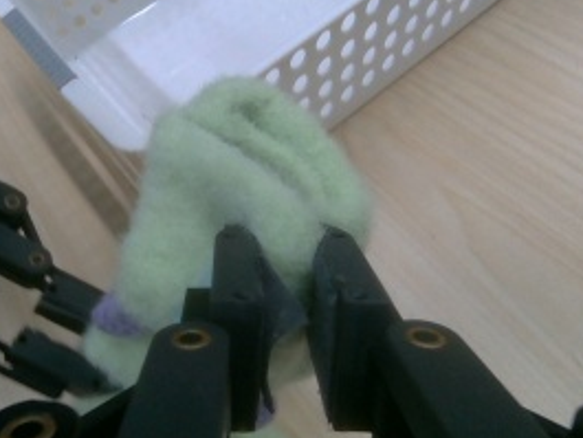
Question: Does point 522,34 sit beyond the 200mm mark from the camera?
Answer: yep

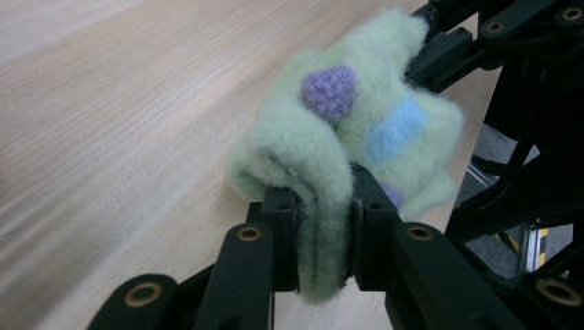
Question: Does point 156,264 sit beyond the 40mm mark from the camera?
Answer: yep

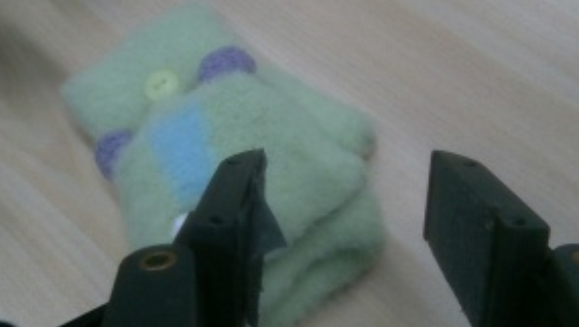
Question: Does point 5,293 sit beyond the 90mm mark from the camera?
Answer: yep

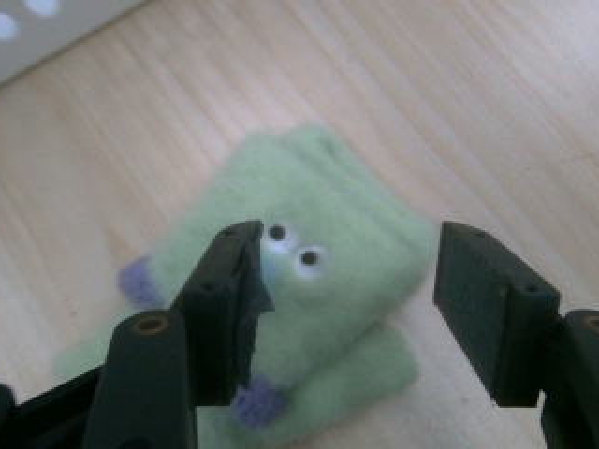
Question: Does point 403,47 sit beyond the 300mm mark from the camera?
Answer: nope

